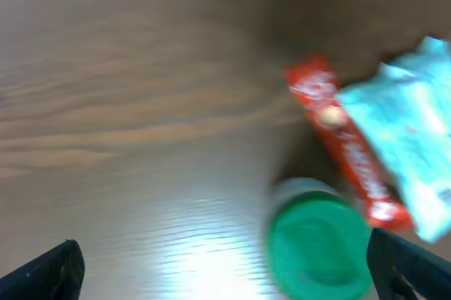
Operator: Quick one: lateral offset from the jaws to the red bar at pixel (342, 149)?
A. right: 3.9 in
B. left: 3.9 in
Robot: A
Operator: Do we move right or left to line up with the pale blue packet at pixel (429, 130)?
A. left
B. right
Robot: B
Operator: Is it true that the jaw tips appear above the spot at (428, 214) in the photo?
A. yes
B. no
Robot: B
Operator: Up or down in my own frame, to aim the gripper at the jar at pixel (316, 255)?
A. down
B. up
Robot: A
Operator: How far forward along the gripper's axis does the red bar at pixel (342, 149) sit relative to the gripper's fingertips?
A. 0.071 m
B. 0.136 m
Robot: B
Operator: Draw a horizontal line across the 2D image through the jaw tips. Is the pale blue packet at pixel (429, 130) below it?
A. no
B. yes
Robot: A
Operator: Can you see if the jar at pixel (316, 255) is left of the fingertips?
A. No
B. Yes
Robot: A
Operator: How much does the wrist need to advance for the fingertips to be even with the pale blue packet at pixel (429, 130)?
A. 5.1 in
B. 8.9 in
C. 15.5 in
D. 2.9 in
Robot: A
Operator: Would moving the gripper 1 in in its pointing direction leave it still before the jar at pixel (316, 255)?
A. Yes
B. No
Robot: A
